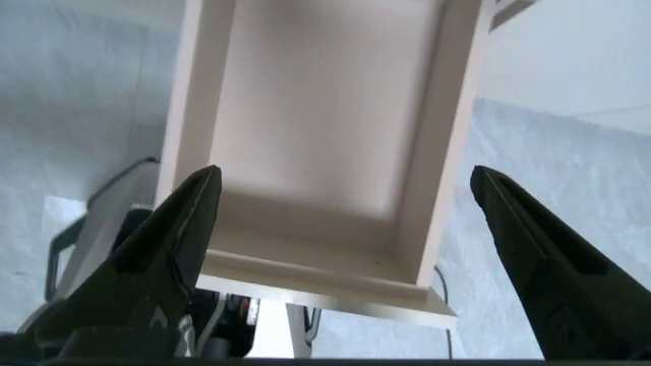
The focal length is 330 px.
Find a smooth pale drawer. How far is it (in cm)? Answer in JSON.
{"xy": [326, 132], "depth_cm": 55.6}
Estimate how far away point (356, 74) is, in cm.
54.5
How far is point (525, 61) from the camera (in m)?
0.54
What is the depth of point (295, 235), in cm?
56.6
